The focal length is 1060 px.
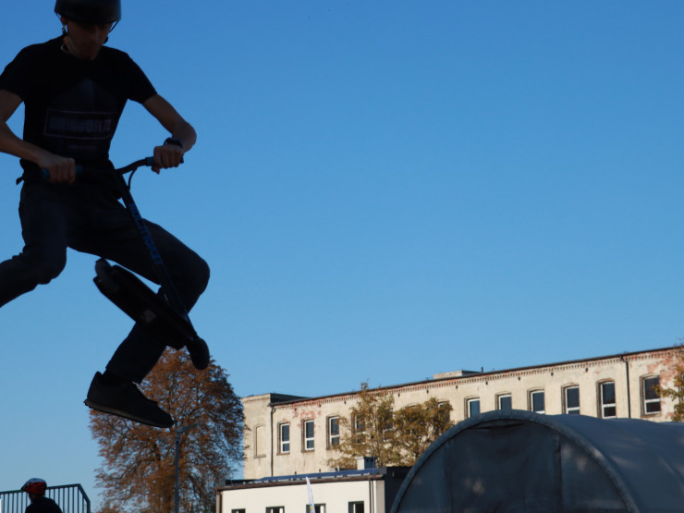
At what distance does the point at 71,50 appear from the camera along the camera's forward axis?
16.6 ft

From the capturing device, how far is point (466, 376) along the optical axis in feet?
253

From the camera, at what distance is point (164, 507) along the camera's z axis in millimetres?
69359

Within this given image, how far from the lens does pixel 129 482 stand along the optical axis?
69244 mm

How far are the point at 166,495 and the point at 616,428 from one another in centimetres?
4635

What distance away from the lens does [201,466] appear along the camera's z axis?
235 ft

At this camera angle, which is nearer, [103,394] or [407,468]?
[103,394]

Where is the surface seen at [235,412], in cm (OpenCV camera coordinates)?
(-749, 1095, 7440)

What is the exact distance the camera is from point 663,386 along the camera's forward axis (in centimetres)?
6400

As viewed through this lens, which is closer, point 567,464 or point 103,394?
point 103,394

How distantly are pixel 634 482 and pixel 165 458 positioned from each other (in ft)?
160

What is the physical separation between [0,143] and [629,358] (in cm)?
6666

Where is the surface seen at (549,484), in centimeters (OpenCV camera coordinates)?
(525, 578, 2725)

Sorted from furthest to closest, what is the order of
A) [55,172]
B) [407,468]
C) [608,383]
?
[608,383] → [407,468] → [55,172]

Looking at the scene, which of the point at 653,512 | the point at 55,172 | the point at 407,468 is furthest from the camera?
the point at 407,468

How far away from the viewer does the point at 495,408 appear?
76027 mm

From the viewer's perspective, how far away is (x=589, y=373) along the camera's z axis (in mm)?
70449

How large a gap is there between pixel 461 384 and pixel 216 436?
18074 mm

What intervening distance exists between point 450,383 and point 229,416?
53.7 ft

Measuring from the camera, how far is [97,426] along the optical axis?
68.5 metres

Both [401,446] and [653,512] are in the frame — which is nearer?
[653,512]

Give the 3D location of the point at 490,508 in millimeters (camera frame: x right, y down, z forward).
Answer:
(4018, 6847, 29121)

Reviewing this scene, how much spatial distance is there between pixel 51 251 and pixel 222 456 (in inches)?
2741
